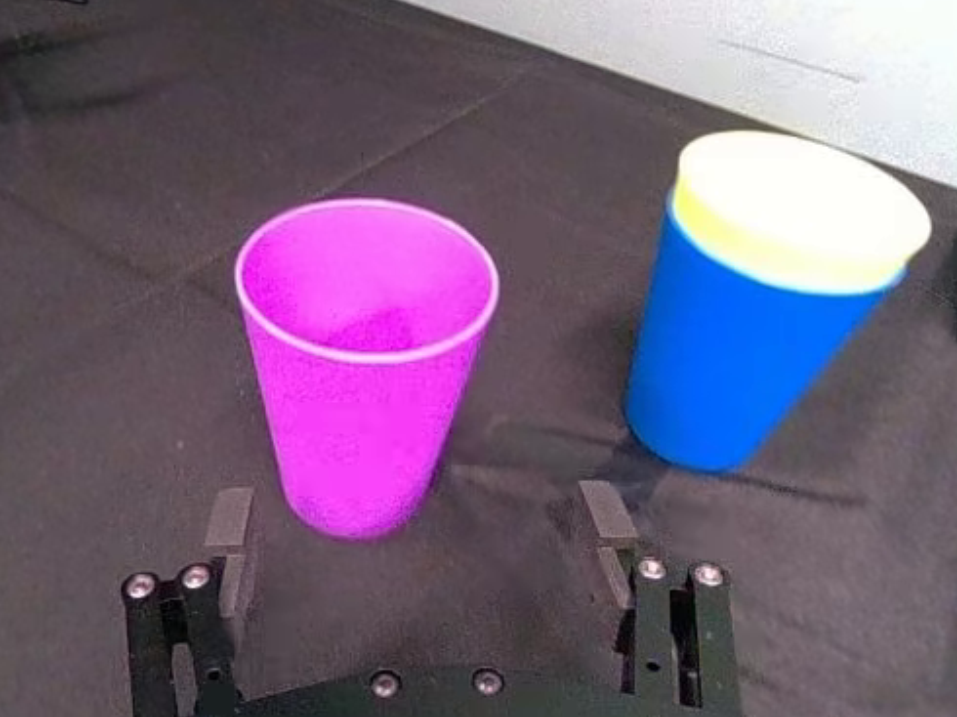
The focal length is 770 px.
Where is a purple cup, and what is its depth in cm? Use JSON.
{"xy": [366, 294], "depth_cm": 22.5}
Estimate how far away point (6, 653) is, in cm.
19.2
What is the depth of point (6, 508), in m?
0.224
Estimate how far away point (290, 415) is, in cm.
18.8
